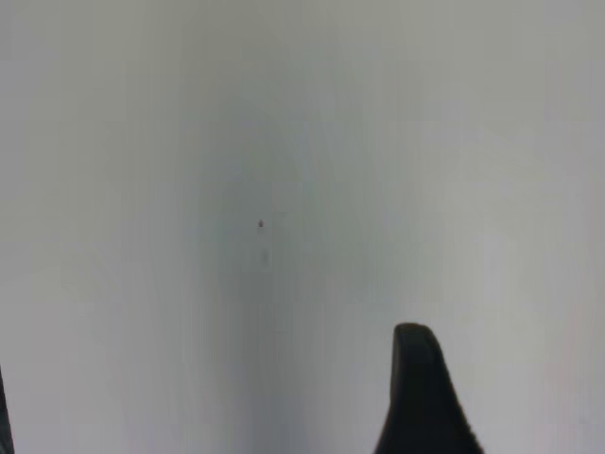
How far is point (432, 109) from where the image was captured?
418 mm

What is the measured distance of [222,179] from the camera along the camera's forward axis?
0.431m

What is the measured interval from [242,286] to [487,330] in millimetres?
179

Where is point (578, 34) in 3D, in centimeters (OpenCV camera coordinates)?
(18.9, -14.0, 41.0)

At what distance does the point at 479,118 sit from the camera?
0.415m

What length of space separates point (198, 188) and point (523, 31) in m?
0.259

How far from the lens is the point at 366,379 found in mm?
419

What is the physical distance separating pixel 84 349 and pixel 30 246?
0.089 meters

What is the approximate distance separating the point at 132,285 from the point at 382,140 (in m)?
0.214

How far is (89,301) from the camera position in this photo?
439 millimetres

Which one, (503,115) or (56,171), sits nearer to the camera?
(503,115)

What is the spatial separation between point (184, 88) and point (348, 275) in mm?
185

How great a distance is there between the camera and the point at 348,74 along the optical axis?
16.68 inches

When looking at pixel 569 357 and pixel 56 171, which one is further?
pixel 56 171

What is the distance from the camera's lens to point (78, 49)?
1.450 feet

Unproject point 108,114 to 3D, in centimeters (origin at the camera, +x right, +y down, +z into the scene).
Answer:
(-15.1, -9.0, 43.9)

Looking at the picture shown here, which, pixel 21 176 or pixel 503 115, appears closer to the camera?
pixel 503 115

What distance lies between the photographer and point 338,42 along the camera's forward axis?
0.425 m

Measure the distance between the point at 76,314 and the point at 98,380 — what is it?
53 mm

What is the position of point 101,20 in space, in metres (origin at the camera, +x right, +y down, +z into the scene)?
(-0.156, -0.161, 0.441)

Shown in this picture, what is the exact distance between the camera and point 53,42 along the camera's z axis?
44.4cm
